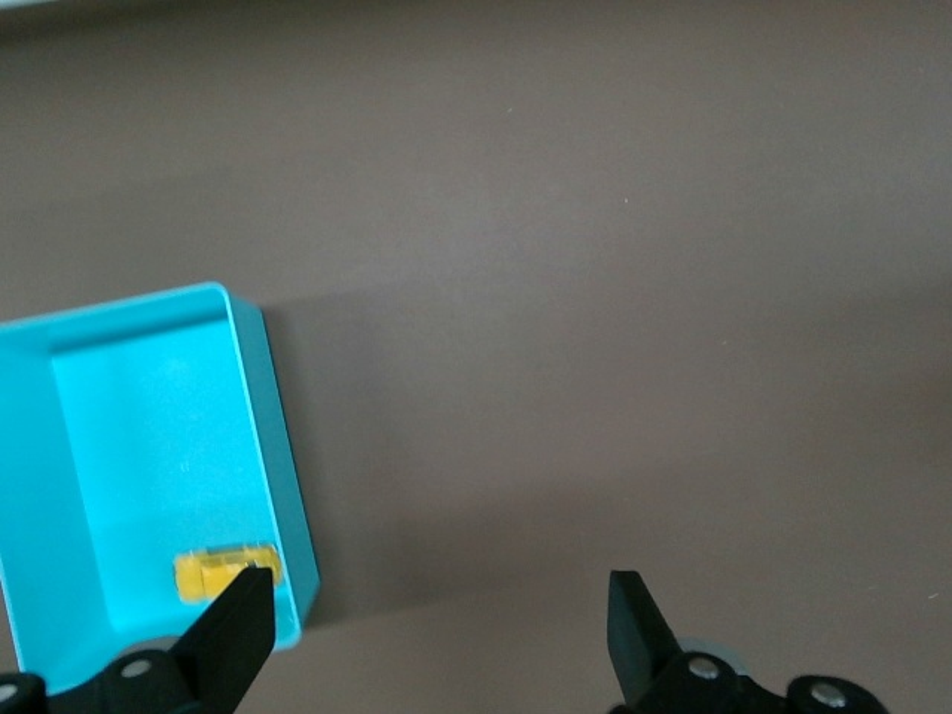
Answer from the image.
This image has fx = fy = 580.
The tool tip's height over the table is 42.0 cm.
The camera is 58.3 cm above the table.
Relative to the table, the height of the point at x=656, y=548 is 0.0 cm.
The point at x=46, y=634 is 9.3 cm above the table.
